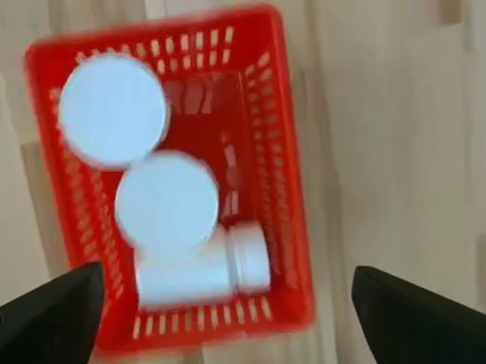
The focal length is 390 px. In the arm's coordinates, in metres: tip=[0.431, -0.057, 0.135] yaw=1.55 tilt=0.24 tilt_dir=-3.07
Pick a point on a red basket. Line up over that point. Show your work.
Red basket: pixel (235, 131)
Going straight down, the gripper lands at: (223, 234)
Error right in the picture ≈ 0.008 m
Error up in the picture ≈ 0.057 m
Picture right, in the arm's axes = (cos(yaw), sin(yaw)) = (cos(1.55), sin(1.55)) = (0.021, 1.000)
Picture up, in the arm's axes = (-sin(yaw), cos(yaw)) = (-1.000, 0.021)
Move = error right · picture right + error up · picture up = 0.008 · (0.021, 1.000) + 0.057 · (-1.000, 0.021) = (-0.057, 0.009) m
Goal = tip + move = (0.431, -0.057) + (-0.057, 0.009) = (0.374, -0.048) m
Distance to move = √((-0.057)² + 0.009²) = 0.058 m
Lined up to begin with (within 0.02 m)? 0.058 ≥ 0.02, so no
